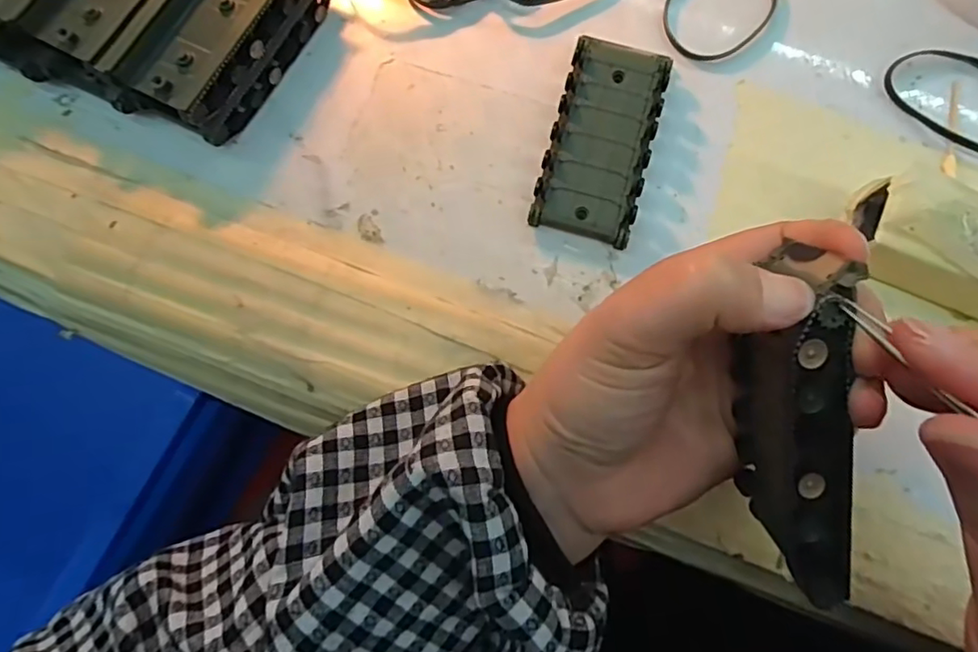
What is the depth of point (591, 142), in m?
0.252
